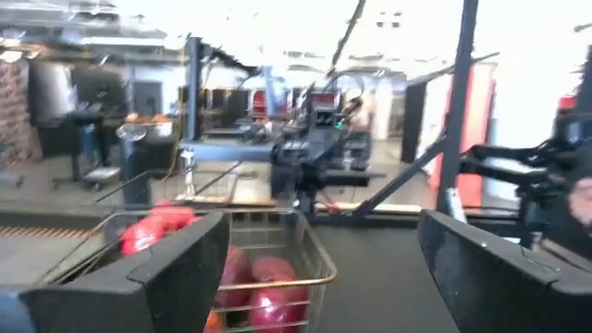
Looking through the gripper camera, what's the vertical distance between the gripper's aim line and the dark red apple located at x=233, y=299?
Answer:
down: 202mm
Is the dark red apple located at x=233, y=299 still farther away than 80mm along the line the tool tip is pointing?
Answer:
yes
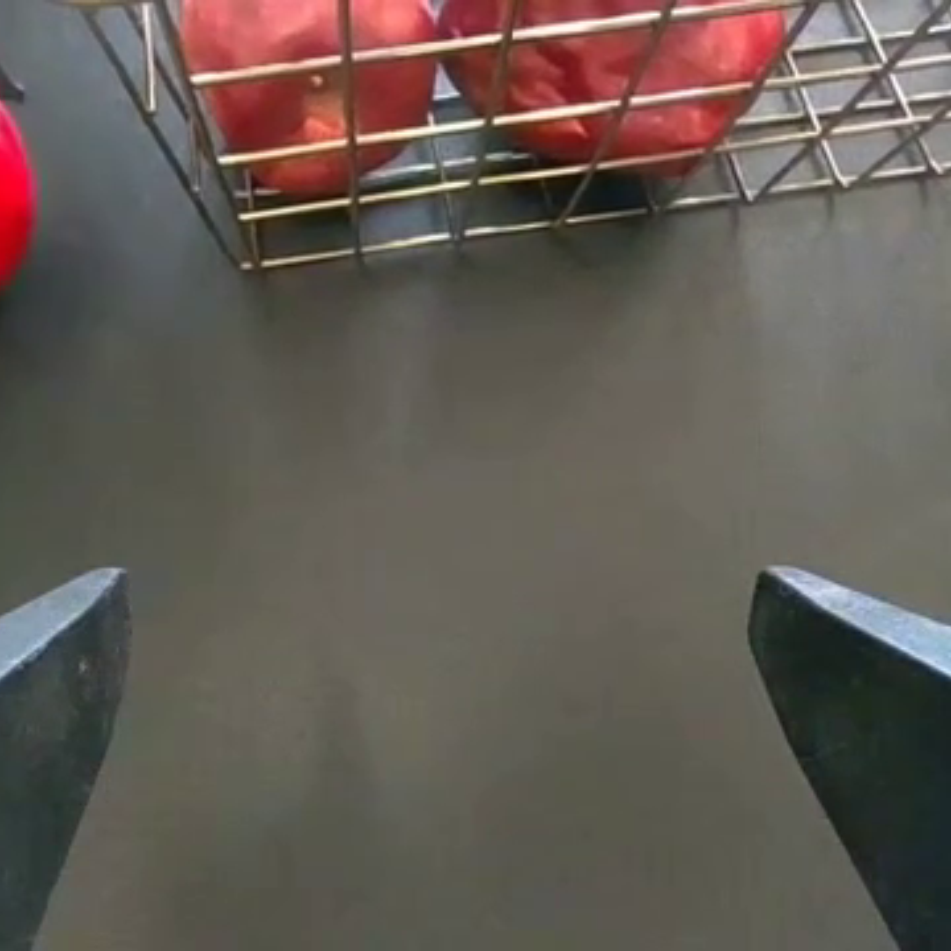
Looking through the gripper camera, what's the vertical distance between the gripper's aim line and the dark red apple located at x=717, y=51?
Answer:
up: 79mm
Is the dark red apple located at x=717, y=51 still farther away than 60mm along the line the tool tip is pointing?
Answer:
yes
